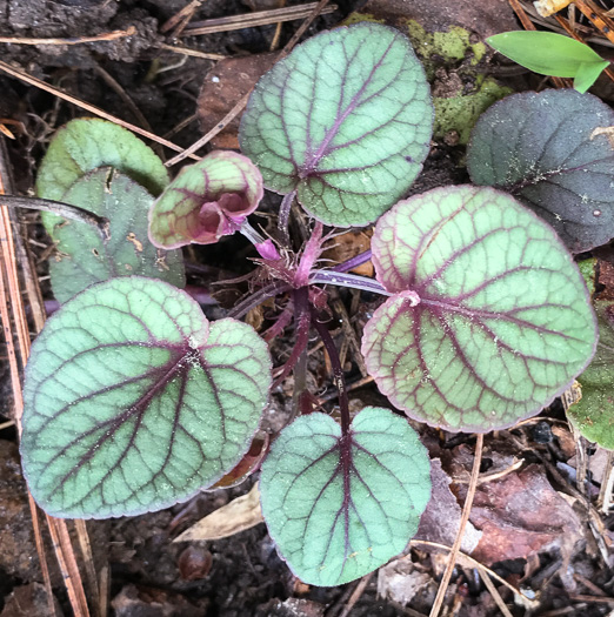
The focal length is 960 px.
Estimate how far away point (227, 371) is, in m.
0.11
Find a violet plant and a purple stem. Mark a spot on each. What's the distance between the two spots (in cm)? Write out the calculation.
Violet plant: at (214, 381), depth ≈ 11.4 cm
Purple stem: at (335, 371), depth ≈ 12.5 cm
Gap in the image plane ≈ 1.5 cm
Depth gap = 12.5 − 11.4 = 1.1 cm
Straight-line distance = √(gap in the image plane² + depth gap²) = √(1.5² + 1.1²) = 1.9 cm
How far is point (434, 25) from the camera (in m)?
0.13
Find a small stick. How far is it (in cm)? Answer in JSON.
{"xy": [475, 564], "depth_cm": 13.4}
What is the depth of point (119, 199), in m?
0.13
